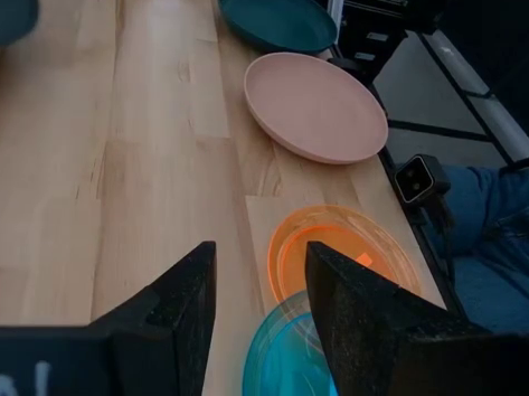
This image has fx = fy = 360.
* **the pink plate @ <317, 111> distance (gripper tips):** 42 centimetres.
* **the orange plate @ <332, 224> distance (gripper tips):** 29 centimetres.
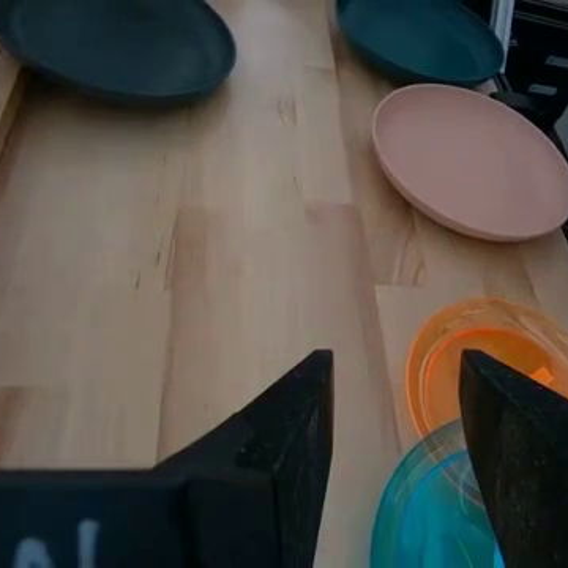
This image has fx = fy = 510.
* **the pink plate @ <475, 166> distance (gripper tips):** 42 centimetres.
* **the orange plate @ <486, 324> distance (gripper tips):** 29 centimetres.
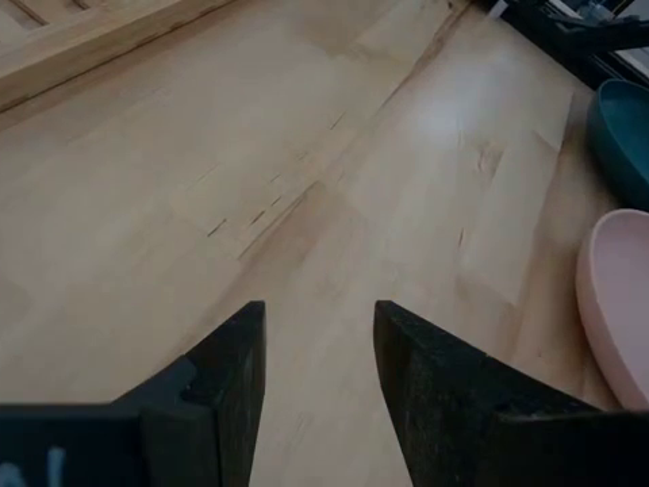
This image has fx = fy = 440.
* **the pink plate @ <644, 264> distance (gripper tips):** 33 centimetres.
